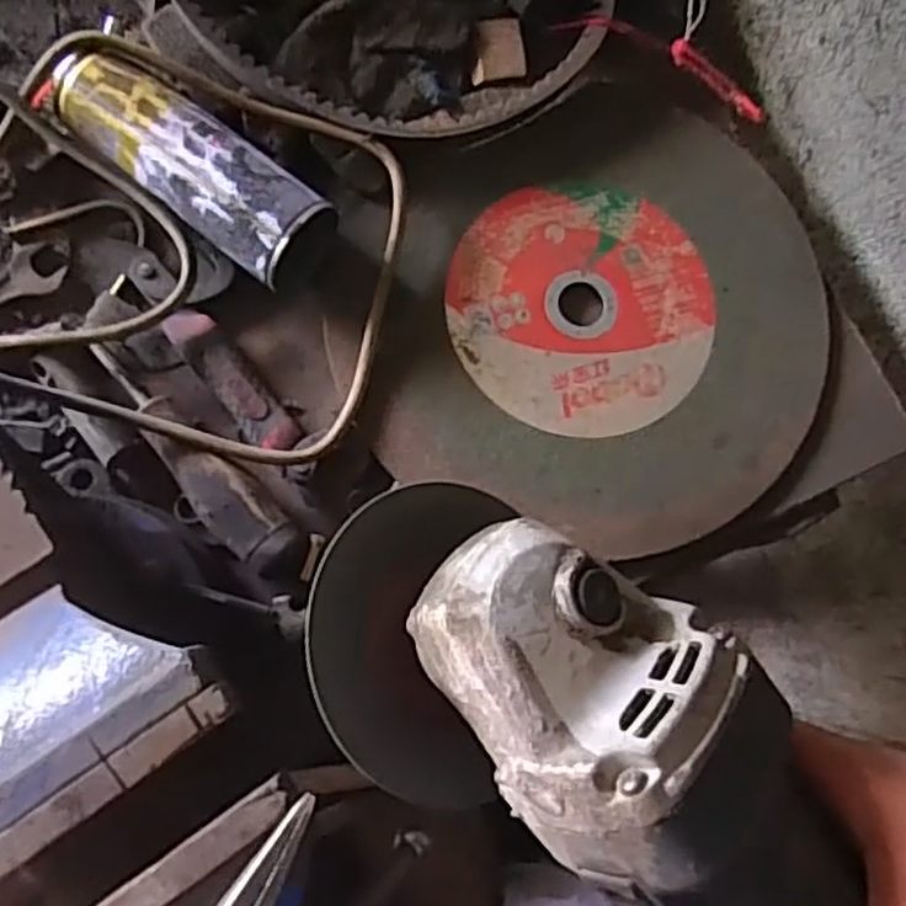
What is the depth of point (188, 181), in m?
0.404
